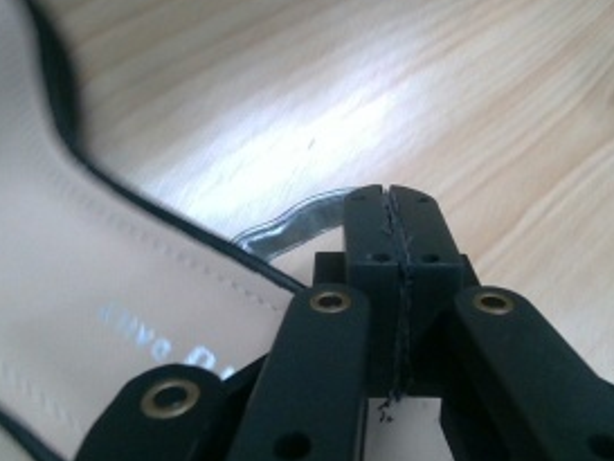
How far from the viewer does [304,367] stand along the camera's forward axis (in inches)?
2.51

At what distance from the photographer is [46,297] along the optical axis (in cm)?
13.3

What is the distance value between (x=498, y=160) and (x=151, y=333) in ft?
0.437

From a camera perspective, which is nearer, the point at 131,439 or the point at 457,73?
the point at 131,439

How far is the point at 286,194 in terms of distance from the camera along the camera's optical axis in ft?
0.510

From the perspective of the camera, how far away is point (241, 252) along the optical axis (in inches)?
5.77

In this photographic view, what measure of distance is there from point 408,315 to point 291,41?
121mm

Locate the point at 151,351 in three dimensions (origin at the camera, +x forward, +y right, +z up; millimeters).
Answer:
(122, -37, -30)

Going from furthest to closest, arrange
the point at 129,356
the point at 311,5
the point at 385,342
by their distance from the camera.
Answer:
the point at 311,5
the point at 129,356
the point at 385,342

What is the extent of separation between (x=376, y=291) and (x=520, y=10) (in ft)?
0.586

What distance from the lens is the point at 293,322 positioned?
0.073m

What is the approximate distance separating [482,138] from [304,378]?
0.146 meters

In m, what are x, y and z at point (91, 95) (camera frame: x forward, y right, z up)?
(0.151, -0.063, 0.040)

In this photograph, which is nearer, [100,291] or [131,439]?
[131,439]

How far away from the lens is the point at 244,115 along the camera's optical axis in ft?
0.525

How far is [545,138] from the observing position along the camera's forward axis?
0.187 meters

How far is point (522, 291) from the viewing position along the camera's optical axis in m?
0.165

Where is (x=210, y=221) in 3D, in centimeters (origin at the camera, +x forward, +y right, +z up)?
(14.8, -2.8, 0.3)

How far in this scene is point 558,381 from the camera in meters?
0.058

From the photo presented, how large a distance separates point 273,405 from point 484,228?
132mm

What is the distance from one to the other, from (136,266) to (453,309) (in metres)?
0.095

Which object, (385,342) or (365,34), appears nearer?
(385,342)

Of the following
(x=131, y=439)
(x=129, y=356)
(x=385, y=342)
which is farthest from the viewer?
(x=129, y=356)
